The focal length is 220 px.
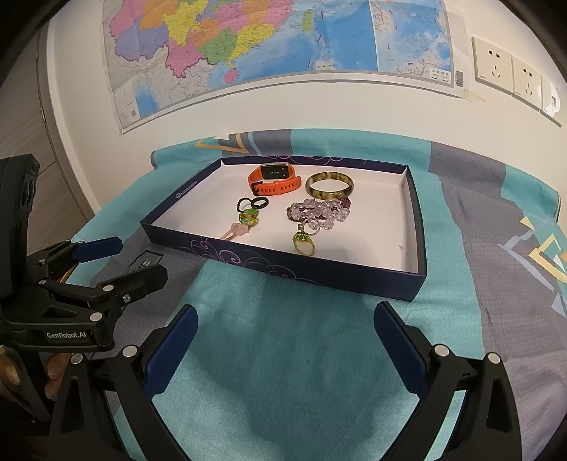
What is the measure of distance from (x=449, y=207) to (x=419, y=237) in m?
0.115

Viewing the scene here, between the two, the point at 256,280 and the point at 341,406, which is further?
the point at 256,280

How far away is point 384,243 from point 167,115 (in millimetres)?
583

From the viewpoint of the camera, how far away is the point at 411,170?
311 mm

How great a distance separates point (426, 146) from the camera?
0.922ft

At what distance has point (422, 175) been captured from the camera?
0.855ft

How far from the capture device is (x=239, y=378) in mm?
121

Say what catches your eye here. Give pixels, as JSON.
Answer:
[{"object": "large coloured map", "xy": [276, 42]}]

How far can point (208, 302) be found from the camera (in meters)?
0.170

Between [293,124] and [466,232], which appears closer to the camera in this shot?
[466,232]

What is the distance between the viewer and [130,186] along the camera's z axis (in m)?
0.444

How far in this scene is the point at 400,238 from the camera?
0.190m

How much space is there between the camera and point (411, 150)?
0.970ft

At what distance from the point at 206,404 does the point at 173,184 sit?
39.8 cm

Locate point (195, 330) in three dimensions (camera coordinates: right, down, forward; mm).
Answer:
(-48, 45, 102)

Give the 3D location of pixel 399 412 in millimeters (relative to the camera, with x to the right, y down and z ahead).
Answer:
(68, 99, 86)

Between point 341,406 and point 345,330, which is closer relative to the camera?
point 341,406

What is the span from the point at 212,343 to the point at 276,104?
1.314 feet
